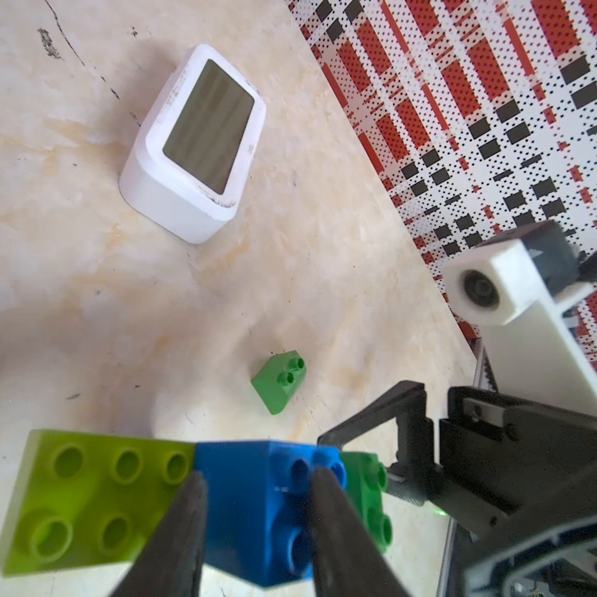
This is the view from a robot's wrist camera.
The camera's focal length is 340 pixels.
When the lime brick at <91, 500> and the white clock are compared, the object farther from the robot's fingertips is the white clock.
As viewed by the camera, the loose green brick at <279, 382> sits, relative to the gripper fingers, on the right.
toward the lime brick at <91, 500>, the camera-relative depth direction for the loose green brick at <279, 382>: closer
